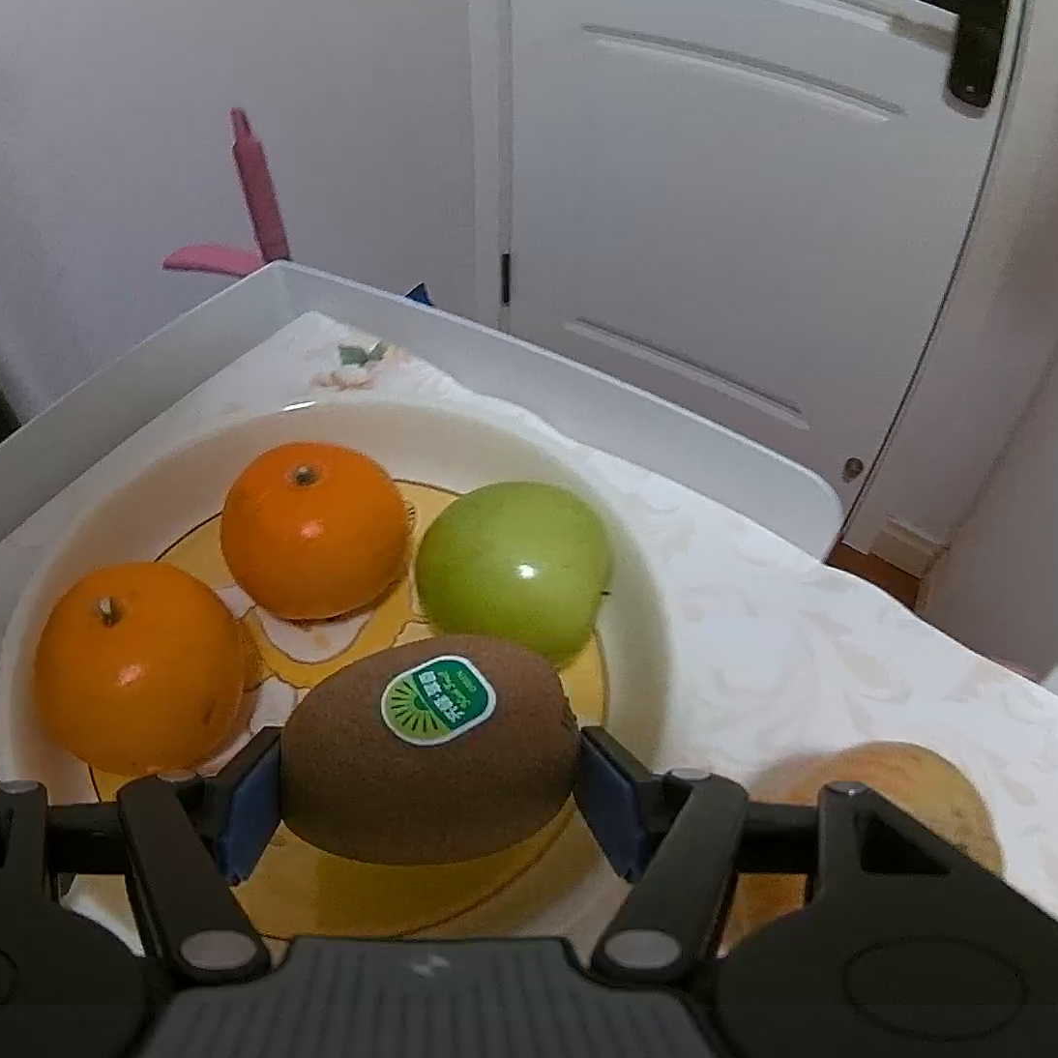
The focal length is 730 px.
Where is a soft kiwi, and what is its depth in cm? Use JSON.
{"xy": [378, 780], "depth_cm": 11.8}
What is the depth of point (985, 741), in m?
0.190
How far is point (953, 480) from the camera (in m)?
0.969
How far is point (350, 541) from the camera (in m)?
0.205
